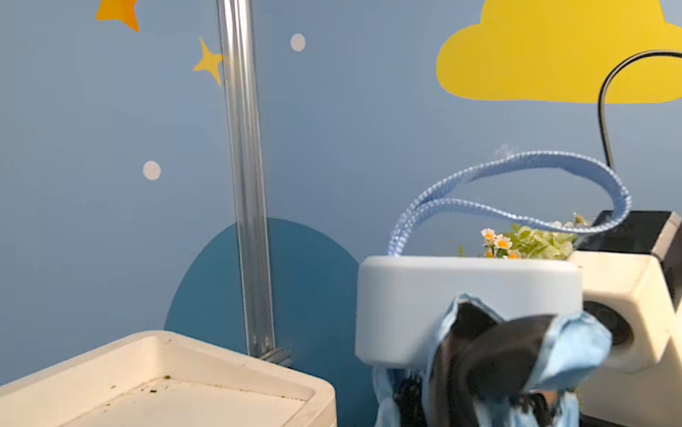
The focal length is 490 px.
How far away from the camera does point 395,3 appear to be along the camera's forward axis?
2.289 feet

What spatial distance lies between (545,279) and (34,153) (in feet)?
2.086

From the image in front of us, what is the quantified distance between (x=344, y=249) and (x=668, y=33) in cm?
54.2

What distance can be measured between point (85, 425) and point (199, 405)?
7.3 cm

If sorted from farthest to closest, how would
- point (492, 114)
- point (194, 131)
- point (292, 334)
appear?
point (292, 334) > point (194, 131) > point (492, 114)

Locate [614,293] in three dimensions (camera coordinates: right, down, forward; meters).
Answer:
(0.074, 0.021, 0.118)

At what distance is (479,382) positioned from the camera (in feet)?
0.247

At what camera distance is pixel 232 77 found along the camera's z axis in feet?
2.678

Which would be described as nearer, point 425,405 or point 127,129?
point 425,405

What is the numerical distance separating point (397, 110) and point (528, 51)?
201 millimetres

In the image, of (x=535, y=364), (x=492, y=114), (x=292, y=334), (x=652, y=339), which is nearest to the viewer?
(x=535, y=364)

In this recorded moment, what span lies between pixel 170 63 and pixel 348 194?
28.0cm

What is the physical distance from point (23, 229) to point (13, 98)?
12.4cm

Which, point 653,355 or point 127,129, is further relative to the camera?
point 127,129

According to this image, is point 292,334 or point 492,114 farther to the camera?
point 292,334

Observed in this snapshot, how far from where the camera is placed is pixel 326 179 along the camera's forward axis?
799 millimetres

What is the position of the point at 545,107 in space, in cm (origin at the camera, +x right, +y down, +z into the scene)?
(27.3, -13.2, 61.6)

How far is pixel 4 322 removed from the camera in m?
0.609

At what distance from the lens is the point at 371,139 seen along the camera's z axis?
751mm

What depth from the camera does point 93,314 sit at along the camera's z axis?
2.249ft

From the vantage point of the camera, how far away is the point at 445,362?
0.078 m

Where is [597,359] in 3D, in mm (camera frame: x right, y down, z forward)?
(47, 25, 79)

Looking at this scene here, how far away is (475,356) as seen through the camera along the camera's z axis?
0.076 metres
